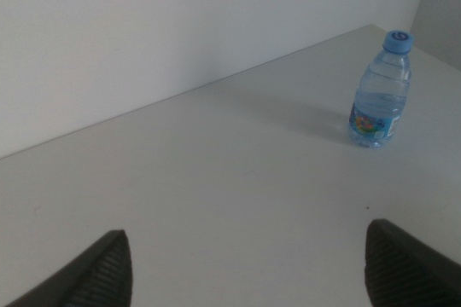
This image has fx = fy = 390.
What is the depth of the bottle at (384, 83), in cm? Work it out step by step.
True size ~ 15.9 cm
Edge pixels: (364, 146), (402, 32)
Apparent size = sqrt((402 - 364)**2 + (146 - 32)**2) = 120 px
Depth = focal length * true size / apparent size = 390 * 15.9 / 120 = 51.7 cm
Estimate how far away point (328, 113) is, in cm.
62.2
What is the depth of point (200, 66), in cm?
64.5
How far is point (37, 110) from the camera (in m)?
0.536
